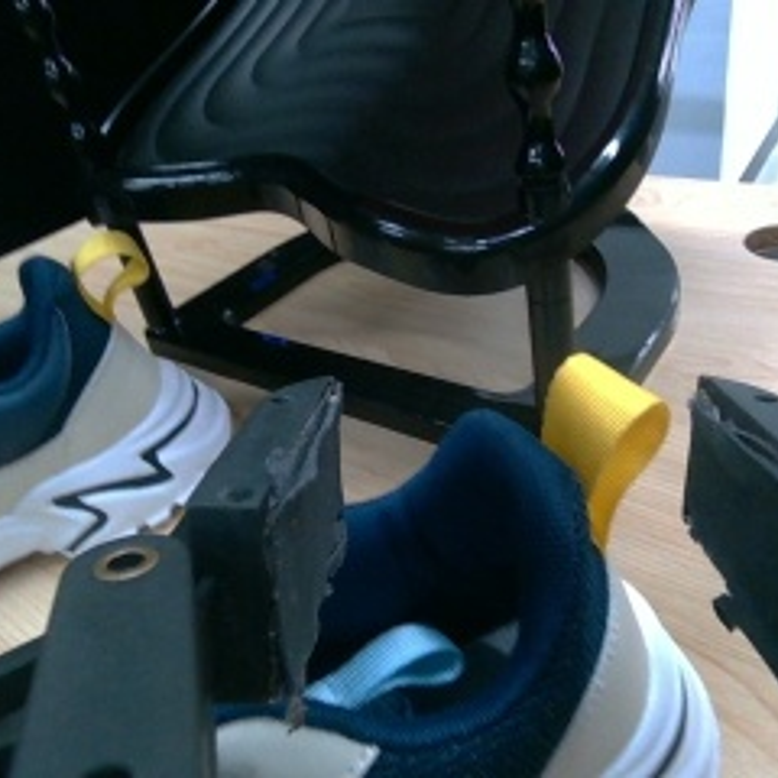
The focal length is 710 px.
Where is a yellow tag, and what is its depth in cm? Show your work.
Pixel: (607, 416)
Edge pixels: (543, 422), (637, 474)
Span in the image = sqrt((637 - 543)^2 + (474 - 422)^2) = 107 px
True span: about 2.1 cm
Depth = focal length * true span / span in the image = 710 * 2.1 / 107 = 13.9 cm
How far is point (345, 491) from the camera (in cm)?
28.7
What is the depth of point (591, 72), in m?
0.244
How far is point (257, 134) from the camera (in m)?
0.313
